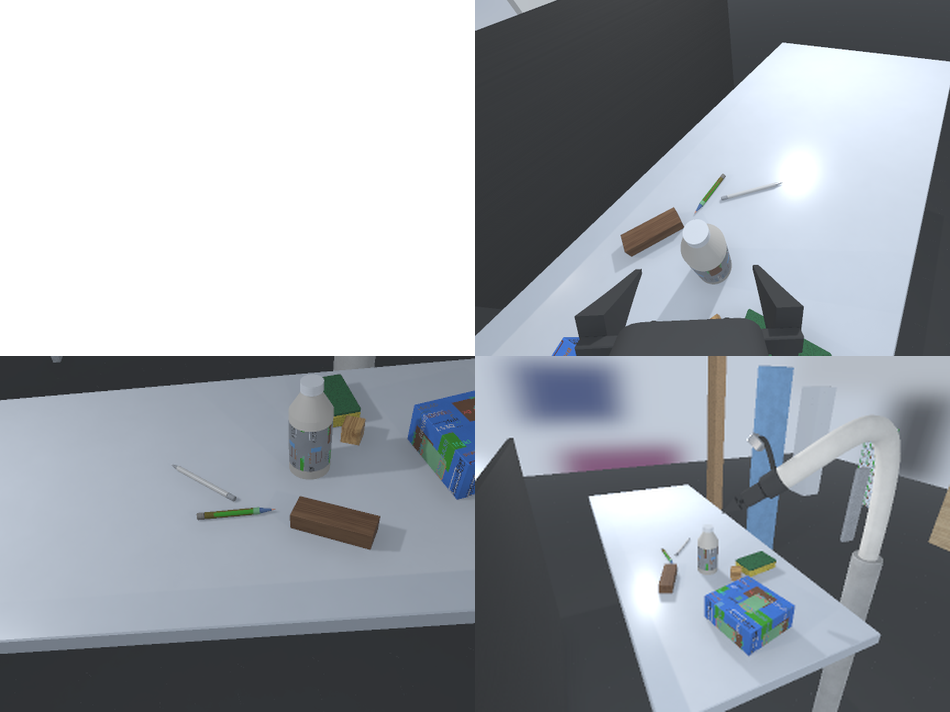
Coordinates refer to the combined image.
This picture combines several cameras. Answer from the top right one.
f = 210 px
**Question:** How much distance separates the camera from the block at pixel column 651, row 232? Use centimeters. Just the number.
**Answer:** 37.1

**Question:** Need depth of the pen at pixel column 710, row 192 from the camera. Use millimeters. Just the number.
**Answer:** 424

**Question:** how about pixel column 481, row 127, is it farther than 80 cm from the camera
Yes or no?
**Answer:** no

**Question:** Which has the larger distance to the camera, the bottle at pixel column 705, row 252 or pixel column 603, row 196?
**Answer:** pixel column 603, row 196

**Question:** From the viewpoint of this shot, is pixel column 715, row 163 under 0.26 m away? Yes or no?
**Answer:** no

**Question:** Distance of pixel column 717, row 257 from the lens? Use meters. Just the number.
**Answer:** 0.251

